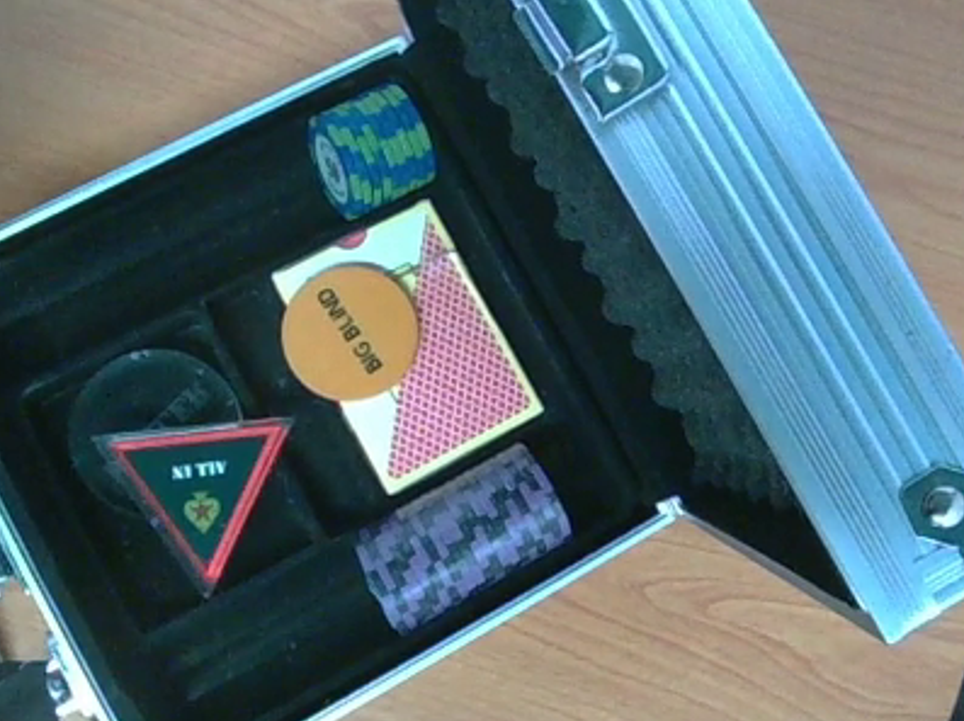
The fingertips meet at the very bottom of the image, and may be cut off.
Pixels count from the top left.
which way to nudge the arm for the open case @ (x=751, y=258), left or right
My answer: right.
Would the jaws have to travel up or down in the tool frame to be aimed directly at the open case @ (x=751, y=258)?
You'd move up.
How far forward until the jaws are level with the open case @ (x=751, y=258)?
Something like 6.4 centimeters.
